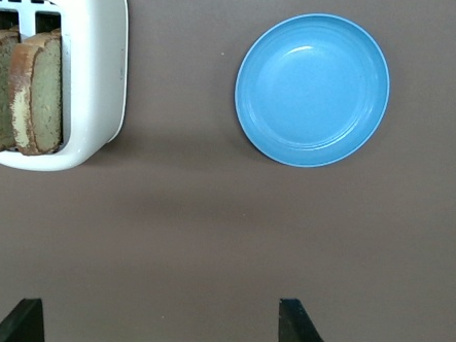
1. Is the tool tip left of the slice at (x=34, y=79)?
No.
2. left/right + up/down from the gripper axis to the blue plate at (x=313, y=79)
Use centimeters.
Right 17.7 cm, then up 13.1 cm.
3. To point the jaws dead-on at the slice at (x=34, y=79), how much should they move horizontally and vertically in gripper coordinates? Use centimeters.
Left 11.8 cm, then up 11.1 cm.
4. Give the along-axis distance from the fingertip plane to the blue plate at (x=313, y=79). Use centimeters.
37.9 cm.
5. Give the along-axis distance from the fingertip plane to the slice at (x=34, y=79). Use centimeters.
17.8 cm.
